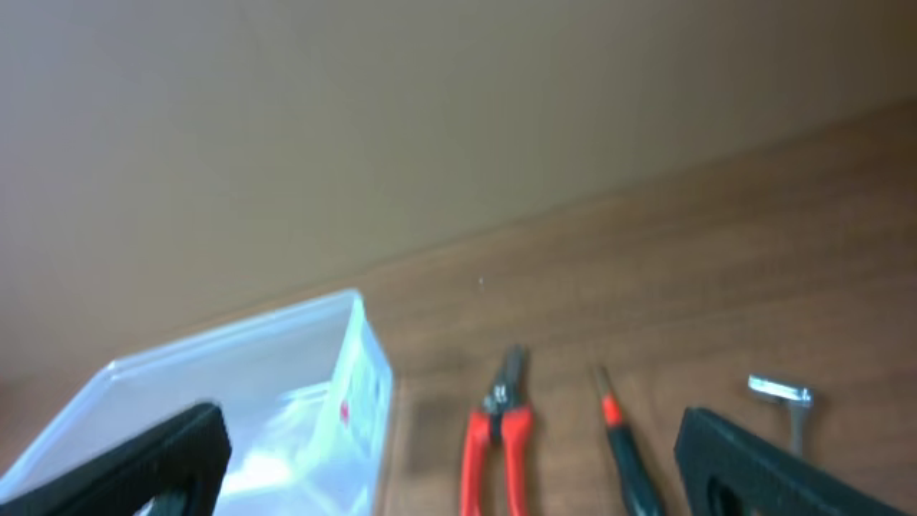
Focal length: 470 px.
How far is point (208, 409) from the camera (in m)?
0.088
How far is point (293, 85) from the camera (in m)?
0.534
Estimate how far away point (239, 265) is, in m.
0.677
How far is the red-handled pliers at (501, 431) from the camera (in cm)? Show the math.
Real size ≈ 4.8 cm
Opposite edges: (467, 429), (529, 433)
Size in the image = sqrt((529 - 467)^2 + (433 - 429)^2) = 62 px
Depth = focal length * real size / size in the image = 470 * 4.8 / 62 = 36.4 cm
